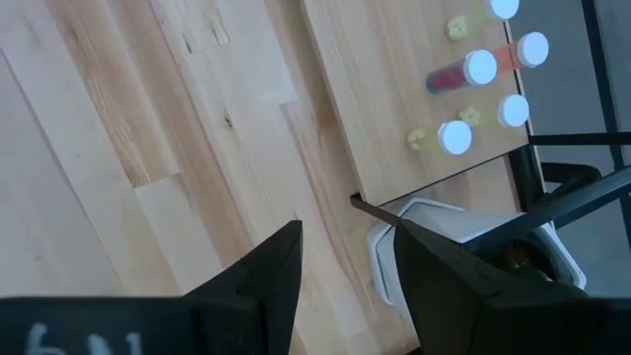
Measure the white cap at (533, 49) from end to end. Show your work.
Physical size ≈ 2.8 cm
Opposite edges: (533, 33), (533, 67)
Size in pixels = 67 − 33 = 34 px
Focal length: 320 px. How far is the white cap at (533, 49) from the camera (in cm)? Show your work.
Depth = focal length × physical size / size in pixels = 320 × 2.8 / 34 = 26.4 cm
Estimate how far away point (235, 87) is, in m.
0.31
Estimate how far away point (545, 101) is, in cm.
142.5
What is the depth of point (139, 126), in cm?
28.8
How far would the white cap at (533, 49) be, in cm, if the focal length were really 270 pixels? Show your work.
Depth = focal length × physical size / size in pixels = 270 × 2.8 / 34 = 22.2 cm
